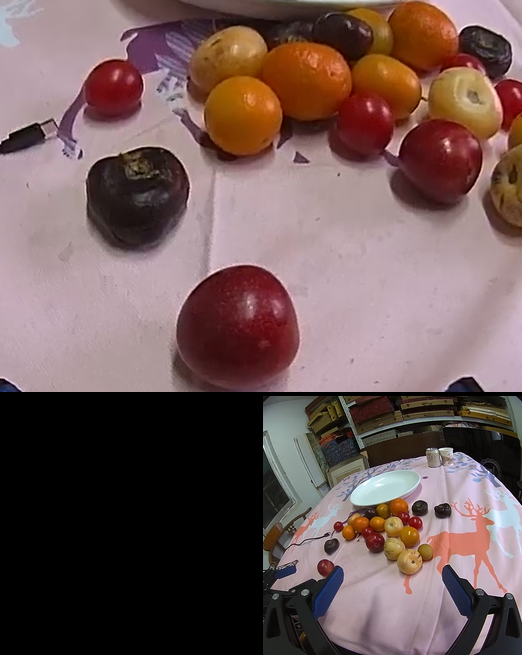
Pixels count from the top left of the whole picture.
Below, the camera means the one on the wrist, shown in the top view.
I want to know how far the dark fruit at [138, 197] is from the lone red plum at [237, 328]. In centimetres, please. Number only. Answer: 7.6
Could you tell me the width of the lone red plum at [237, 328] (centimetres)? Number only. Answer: 3.9
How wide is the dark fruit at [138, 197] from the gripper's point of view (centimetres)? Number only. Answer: 4.4
